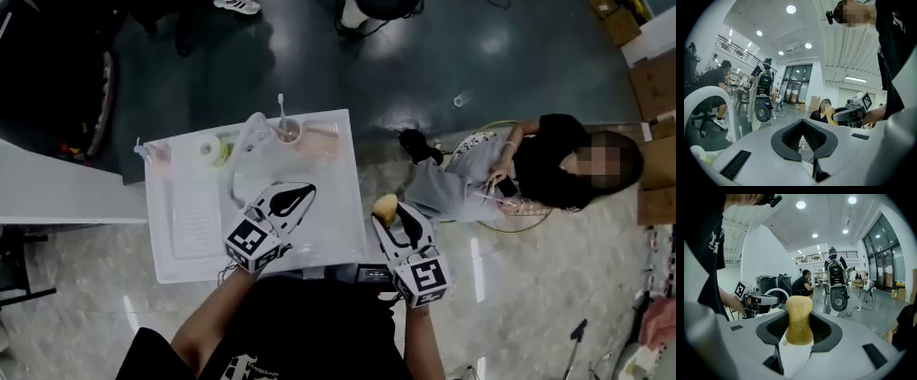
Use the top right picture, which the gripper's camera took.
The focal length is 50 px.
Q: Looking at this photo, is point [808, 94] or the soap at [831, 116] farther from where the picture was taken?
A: point [808, 94]
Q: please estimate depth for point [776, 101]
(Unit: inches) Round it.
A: 97 in
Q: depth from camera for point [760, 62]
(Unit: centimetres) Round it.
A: 452 cm
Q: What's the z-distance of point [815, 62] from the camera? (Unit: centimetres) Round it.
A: 480 cm
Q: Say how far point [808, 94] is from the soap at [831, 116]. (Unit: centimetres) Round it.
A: 434 cm
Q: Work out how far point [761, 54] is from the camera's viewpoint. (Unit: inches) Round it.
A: 176 in
